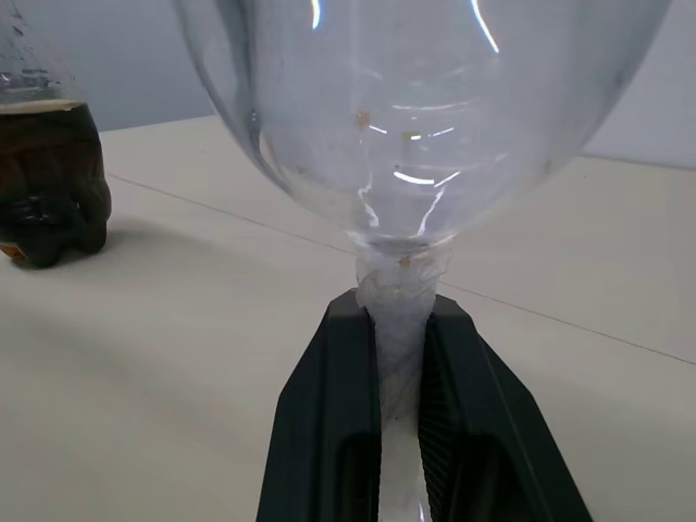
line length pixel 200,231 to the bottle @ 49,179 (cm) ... 9.9
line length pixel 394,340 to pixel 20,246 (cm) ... 25.7
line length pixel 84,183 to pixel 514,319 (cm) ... 25.1
